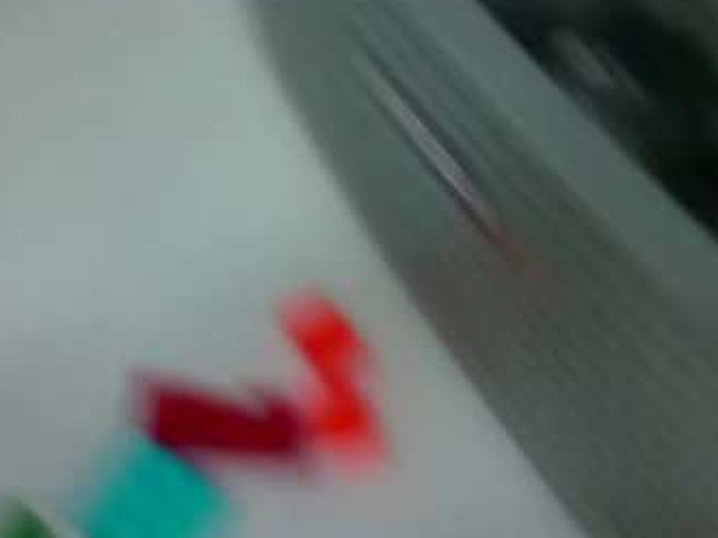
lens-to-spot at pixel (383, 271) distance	42.0 cm.
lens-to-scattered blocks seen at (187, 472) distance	38.9 cm.
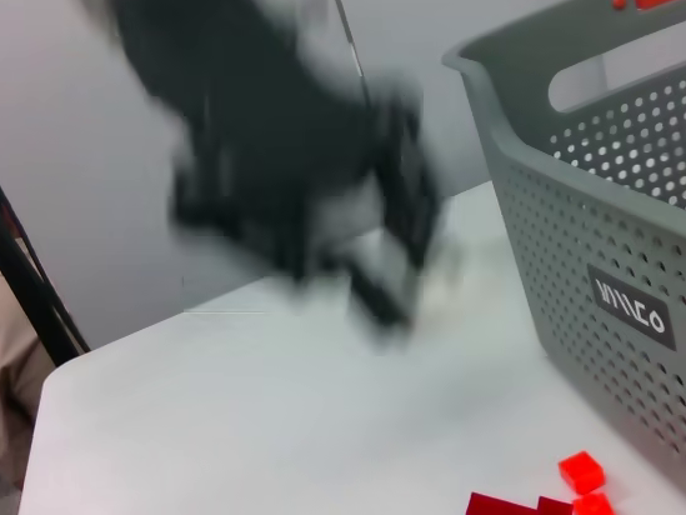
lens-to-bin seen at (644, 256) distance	28.4 cm.
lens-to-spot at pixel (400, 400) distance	47.9 cm.
